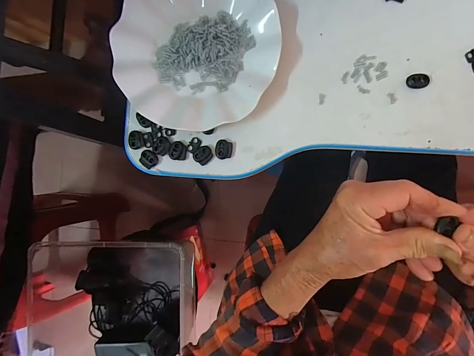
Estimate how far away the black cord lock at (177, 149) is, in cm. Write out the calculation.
Edges: (177, 141), (177, 160)
Actual size ≈ 2.2 cm
Size in pixels = 160 - 141 = 19 px
Focal length ≈ 280 px
Depth = focal length * actual size / size in pixels = 280 * 2.2 / 19 = 32.4 cm
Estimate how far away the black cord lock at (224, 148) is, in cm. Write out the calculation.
Edges: (222, 139), (222, 159)
Actual size ≈ 2.2 cm
Size in pixels = 159 - 139 = 20 px
Depth = focal length * actual size / size in pixels = 280 * 2.2 / 20 = 30.8 cm
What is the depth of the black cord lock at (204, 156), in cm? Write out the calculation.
Edges: (210, 147), (196, 161)
Actual size ≈ 2.3 cm
Size in pixels = sqrt((210 - 196)^2 + (161 - 147)^2) = 20 px
Depth = focal length * actual size / size in pixels = 280 * 2.3 / 20 = 32.2 cm
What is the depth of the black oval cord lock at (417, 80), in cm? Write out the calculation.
Edges: (405, 82), (430, 79)
Actual size ≈ 2.6 cm
Size in pixels = sqrt((430 - 405)^2 + (82 - 79)^2) = 25 px
Depth = focal length * actual size / size in pixels = 280 * 2.6 / 25 = 29.1 cm
